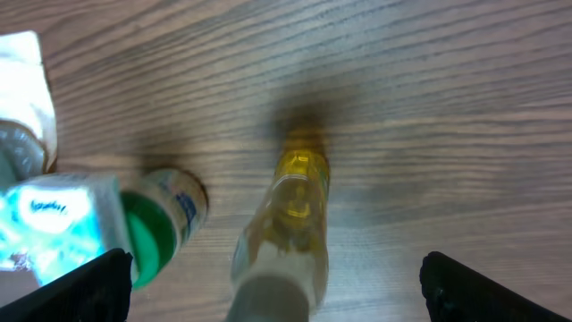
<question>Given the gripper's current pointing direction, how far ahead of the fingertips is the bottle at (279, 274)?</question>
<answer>Around 1cm.</answer>
